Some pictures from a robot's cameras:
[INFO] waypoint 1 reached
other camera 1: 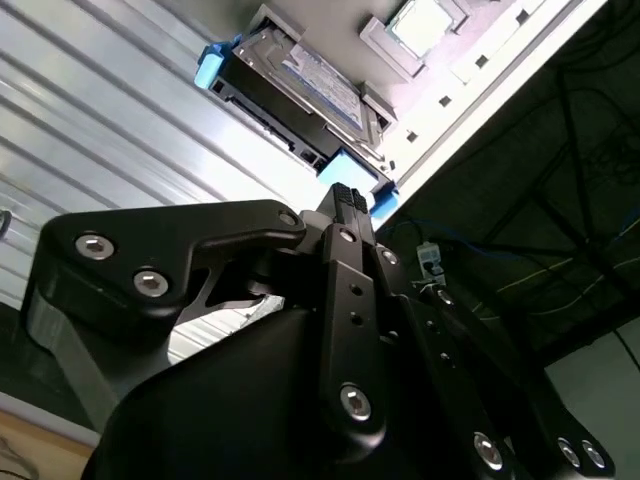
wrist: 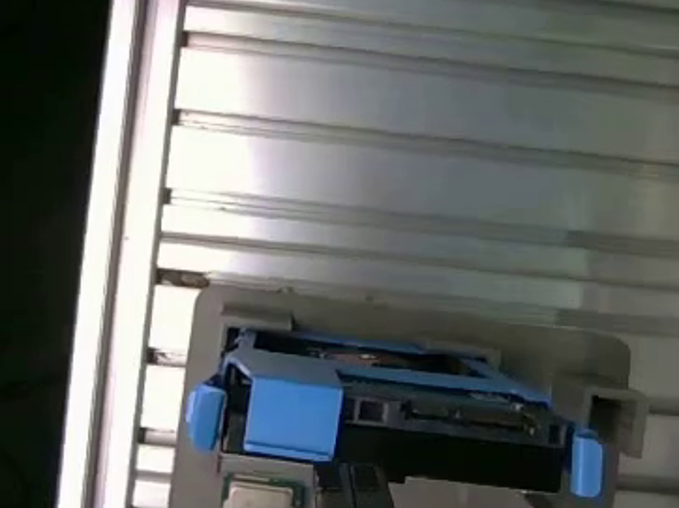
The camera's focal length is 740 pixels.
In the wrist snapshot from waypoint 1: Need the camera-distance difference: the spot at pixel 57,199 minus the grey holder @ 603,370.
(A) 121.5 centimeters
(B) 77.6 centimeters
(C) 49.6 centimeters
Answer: B
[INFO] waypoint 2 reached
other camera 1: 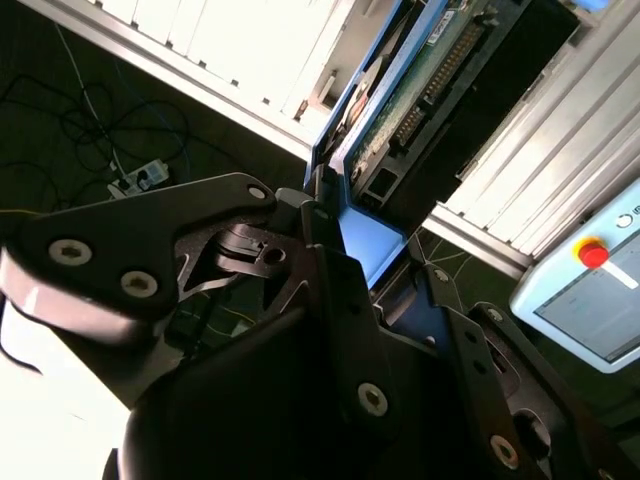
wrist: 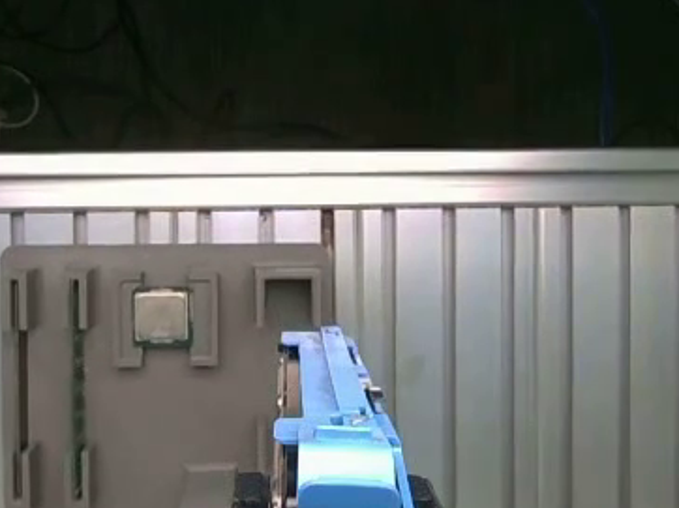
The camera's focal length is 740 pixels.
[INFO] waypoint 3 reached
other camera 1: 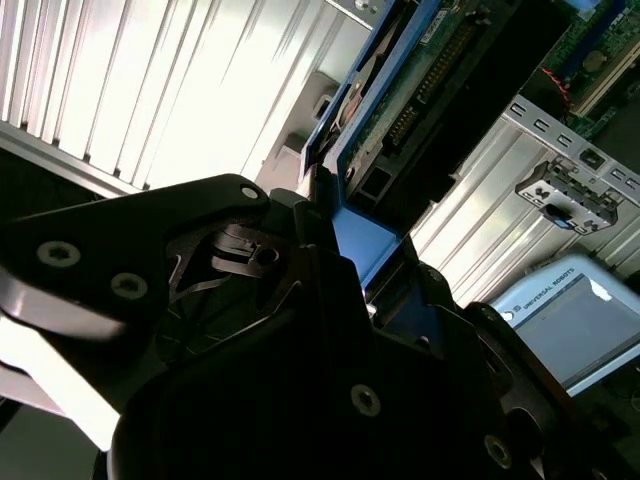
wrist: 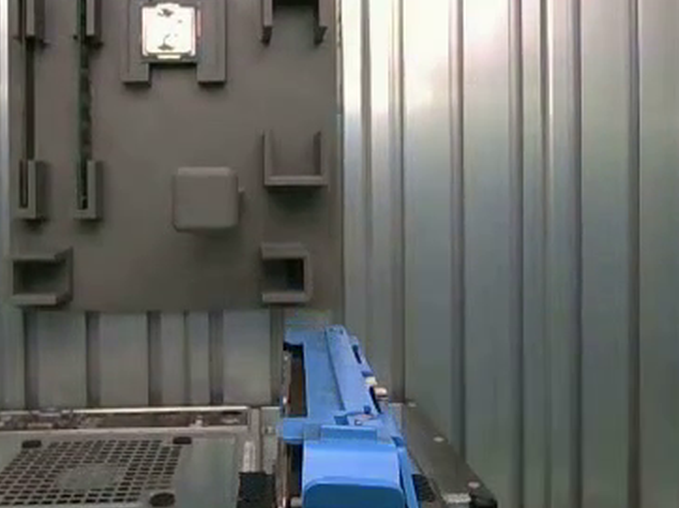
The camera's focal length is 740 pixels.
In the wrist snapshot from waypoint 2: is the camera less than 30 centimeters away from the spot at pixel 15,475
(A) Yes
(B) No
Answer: B
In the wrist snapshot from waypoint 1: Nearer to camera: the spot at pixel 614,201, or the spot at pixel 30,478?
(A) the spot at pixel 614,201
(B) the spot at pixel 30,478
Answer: A
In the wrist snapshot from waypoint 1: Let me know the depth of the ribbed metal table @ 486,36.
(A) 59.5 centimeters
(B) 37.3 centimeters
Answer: B
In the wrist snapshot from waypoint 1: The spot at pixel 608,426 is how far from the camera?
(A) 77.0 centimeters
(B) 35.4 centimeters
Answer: B
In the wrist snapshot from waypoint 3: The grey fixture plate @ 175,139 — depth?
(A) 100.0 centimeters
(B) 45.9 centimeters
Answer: B
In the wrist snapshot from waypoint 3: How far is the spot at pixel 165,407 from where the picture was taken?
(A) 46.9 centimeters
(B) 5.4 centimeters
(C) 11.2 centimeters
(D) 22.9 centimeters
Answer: A
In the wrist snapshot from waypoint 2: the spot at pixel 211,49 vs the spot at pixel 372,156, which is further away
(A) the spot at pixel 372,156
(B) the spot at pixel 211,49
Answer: B
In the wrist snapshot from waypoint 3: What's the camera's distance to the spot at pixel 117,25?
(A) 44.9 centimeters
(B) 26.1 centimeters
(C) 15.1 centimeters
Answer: A
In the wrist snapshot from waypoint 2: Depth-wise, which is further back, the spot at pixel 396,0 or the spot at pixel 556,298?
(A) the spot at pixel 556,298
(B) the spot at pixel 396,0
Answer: B
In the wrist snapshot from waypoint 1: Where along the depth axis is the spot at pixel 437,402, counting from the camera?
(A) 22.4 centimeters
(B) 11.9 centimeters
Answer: A
